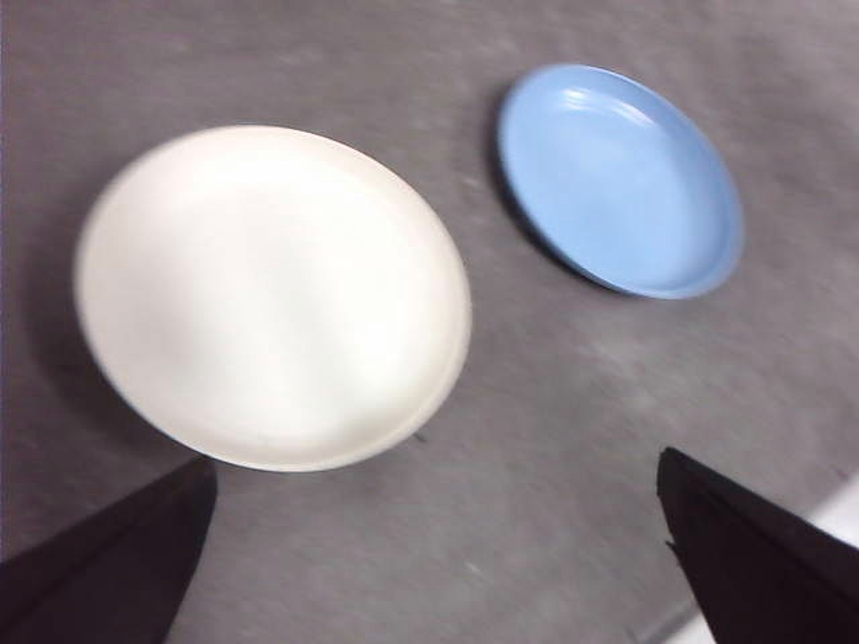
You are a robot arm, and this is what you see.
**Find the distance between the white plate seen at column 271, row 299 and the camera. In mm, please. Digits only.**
343

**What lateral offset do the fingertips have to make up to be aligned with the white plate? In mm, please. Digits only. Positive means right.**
-95

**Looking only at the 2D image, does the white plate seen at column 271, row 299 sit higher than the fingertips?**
yes

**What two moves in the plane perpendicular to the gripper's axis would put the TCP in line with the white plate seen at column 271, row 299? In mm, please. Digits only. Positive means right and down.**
(-95, 37)

